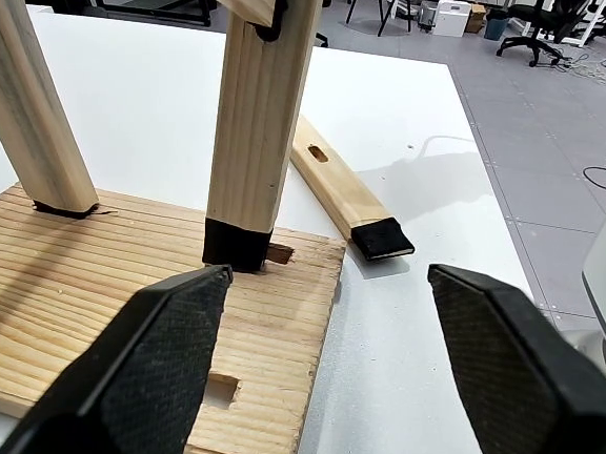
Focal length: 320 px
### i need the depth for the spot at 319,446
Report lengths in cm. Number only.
14.9

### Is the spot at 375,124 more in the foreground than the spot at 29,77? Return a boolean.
false

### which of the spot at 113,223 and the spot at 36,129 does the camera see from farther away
spot at 113,223

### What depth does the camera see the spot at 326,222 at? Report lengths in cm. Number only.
27.2

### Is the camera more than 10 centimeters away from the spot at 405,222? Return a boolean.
true

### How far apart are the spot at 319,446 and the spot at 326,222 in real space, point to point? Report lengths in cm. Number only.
16.7

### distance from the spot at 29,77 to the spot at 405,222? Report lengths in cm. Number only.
26.0

